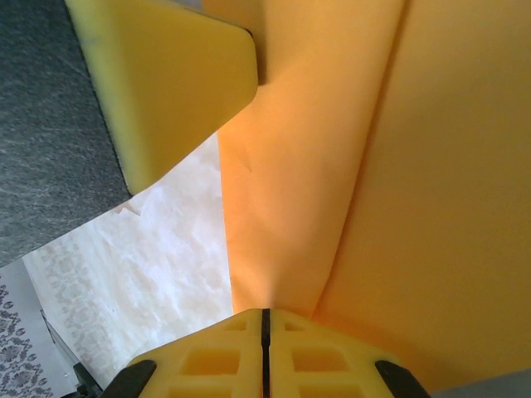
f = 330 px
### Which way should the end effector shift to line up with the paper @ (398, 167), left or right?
right

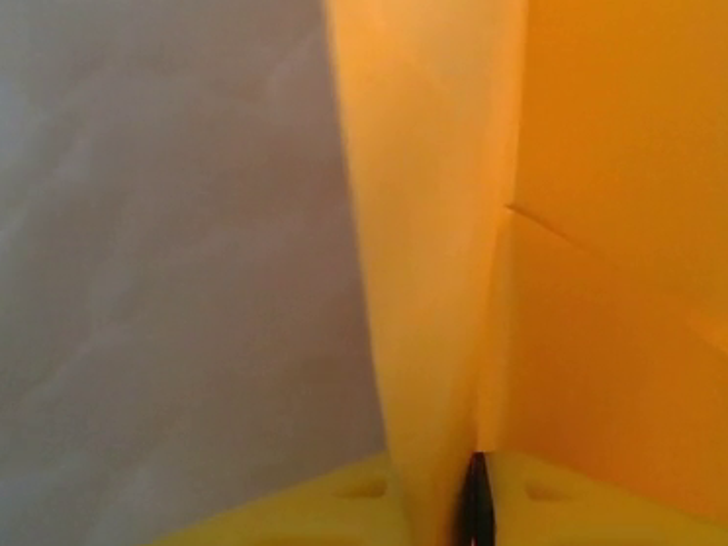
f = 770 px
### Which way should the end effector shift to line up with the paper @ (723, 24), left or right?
right

